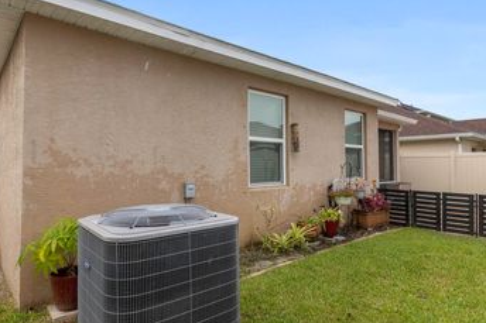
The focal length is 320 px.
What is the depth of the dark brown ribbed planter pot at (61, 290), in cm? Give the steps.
Opposite edges: (63, 274), (63, 311)
True size: about 37.4 cm
Size in the image = 311 - 274 = 37 px
Depth = focal length * true size / size in the image = 320 * 37.4 / 37 = 323.5 cm
